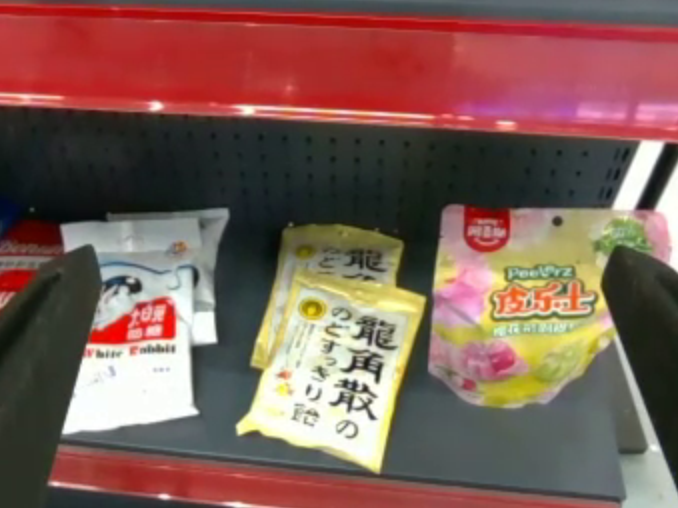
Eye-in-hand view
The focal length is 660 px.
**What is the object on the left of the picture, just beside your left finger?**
It is a white bag of White Rabbit candy.

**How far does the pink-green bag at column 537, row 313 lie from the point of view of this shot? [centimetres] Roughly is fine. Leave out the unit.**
55

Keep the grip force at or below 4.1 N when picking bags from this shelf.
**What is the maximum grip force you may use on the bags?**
The maximum grip force is 4.1 N.

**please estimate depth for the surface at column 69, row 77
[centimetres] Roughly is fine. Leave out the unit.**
27

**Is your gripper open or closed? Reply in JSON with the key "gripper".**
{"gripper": "open"}

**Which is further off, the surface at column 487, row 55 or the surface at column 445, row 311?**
surface at column 445, row 311

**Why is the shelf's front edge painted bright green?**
It's red, not green.

